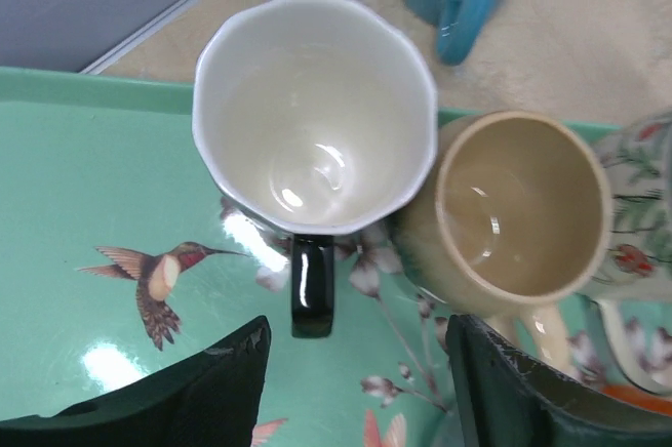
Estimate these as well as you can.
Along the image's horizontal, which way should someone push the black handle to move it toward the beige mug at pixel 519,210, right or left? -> Right.
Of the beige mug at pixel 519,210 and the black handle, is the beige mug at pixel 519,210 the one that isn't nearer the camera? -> Yes.
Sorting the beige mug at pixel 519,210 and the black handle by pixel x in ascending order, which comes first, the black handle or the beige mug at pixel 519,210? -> The black handle.
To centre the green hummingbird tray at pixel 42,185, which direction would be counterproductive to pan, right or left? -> Right.
